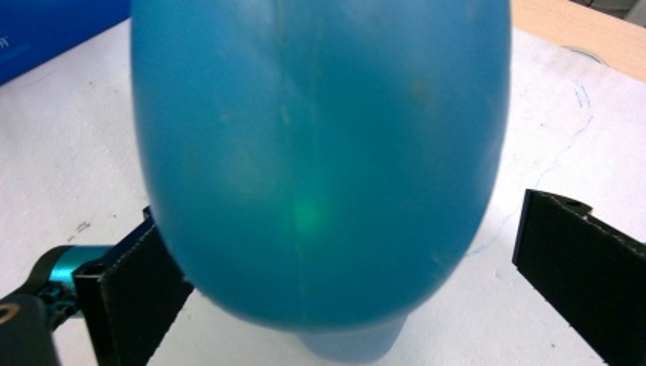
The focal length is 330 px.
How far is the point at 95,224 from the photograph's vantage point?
0.214 metres

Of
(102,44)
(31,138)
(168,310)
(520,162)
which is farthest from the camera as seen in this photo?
(102,44)

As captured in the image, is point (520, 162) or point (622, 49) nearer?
point (520, 162)

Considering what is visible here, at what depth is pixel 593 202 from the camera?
0.609 ft

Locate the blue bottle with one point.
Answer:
(320, 160)

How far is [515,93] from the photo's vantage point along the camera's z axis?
0.754 feet

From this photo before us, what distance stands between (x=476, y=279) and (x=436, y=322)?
31mm

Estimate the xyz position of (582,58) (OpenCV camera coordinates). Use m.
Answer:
(0.192, -0.092, 0.241)

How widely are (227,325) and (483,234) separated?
147 mm

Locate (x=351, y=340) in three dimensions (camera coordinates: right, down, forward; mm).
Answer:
(14, 77, 161)

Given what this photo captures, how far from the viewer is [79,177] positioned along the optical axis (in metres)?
0.235

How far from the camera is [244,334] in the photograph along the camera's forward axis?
0.170 m

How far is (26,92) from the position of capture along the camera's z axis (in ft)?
0.955

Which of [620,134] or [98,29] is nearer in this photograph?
[620,134]

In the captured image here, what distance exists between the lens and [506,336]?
157 mm

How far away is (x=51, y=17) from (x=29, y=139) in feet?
0.398

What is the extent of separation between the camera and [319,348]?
16.2 centimetres

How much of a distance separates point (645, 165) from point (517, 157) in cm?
7.0
